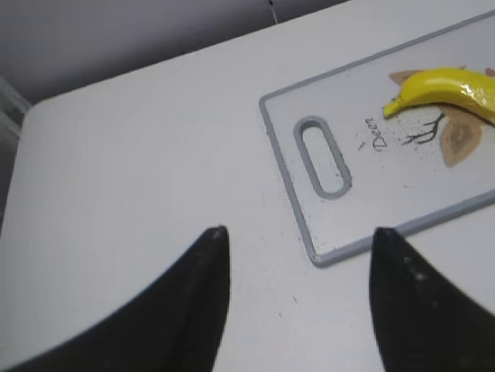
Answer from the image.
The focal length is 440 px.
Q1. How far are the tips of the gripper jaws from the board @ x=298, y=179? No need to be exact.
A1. 348 millimetres away.

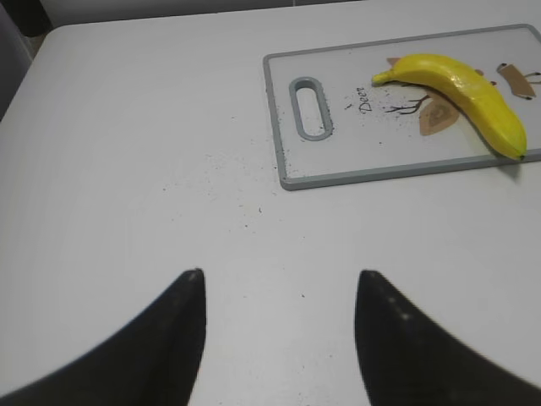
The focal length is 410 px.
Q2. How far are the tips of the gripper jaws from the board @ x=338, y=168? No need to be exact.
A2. 320 millimetres away.

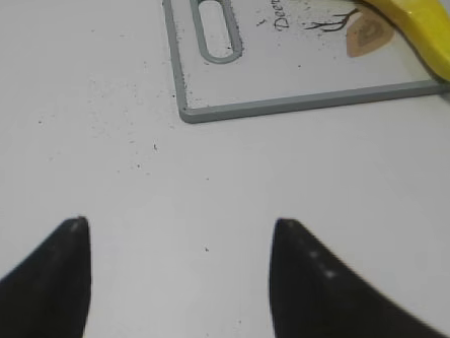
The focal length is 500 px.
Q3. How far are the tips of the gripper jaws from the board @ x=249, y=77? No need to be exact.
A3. 336 millimetres away.

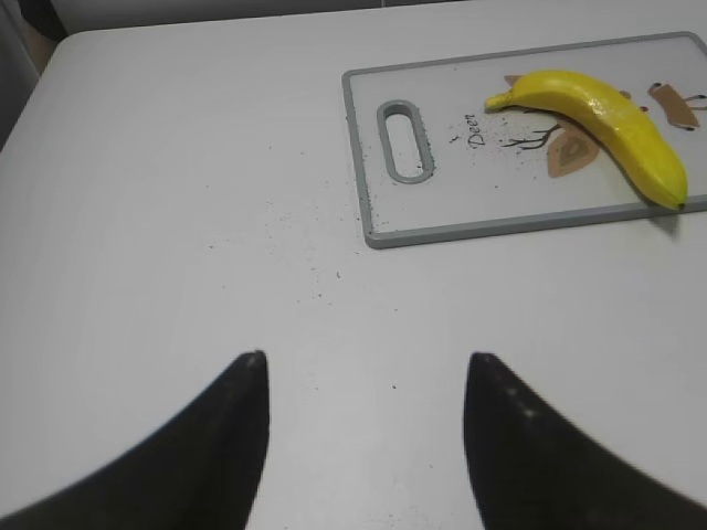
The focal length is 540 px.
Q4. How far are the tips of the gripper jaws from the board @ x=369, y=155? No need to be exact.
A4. 375 millimetres away.

